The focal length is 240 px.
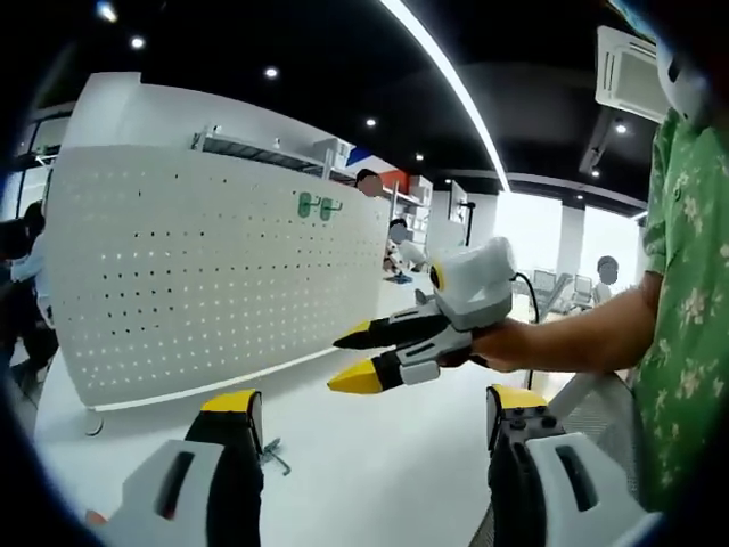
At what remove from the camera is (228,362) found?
340 millimetres

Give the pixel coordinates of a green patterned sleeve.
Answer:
[657,237]

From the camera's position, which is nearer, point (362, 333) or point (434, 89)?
point (362, 333)

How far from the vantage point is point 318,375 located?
43.5cm

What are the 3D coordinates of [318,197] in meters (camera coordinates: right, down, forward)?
(-0.098, -0.152, 0.426)

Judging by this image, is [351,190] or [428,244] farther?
[428,244]

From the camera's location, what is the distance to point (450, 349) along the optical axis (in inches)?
7.53

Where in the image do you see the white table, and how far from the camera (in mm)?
(376, 479), 216 mm

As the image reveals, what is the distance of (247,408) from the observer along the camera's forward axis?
82 millimetres

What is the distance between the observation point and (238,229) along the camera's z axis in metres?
0.32

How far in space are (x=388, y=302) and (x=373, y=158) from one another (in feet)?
12.65

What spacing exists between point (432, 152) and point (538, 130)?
7.308ft

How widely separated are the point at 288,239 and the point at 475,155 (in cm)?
472.1

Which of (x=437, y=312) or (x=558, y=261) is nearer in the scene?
(x=437, y=312)

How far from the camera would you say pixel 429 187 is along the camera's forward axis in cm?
500.6

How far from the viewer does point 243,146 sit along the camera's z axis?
72.88 inches

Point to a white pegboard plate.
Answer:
(216, 274)

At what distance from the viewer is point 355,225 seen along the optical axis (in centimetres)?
52.4

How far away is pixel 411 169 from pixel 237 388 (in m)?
5.46

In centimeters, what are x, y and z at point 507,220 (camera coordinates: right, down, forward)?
(305.5, -130.6, 464.4)
